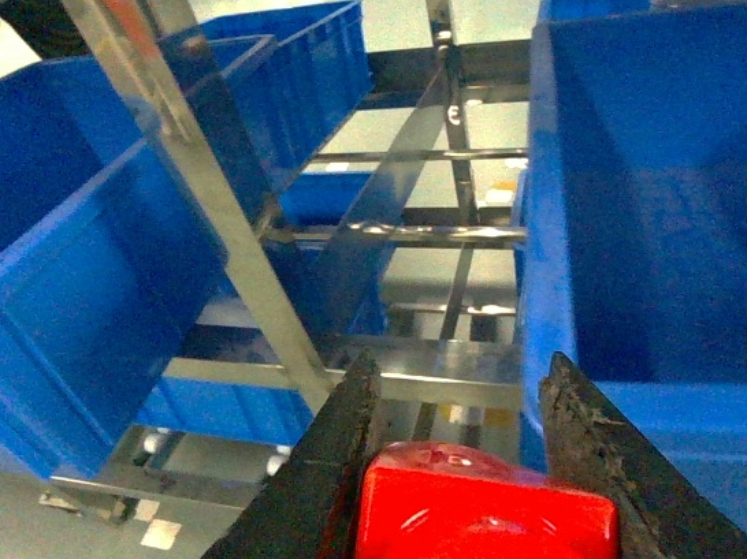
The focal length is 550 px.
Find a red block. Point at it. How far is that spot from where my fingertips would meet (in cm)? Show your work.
Where the fingertips would meet: at (459, 367), depth ≈ 10.1 cm
Red block: at (483, 510), depth ≈ 6.8 cm
Ahead = object depth - fingertip depth = 6.8 - 10.1 = -3.3 cm
Right of the fingertips ≈ 0.0 cm
Down from the fingertips ≈ 1.0 cm
Total distance = √(ahead² + right² + down²) = √((-3.3)² + 0.0² + 1.0²) = 3.4 cm
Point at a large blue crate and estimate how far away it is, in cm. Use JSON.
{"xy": [688, 176], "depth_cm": 57.3}
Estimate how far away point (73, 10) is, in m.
0.255
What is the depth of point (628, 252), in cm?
49.0
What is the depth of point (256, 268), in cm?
36.2
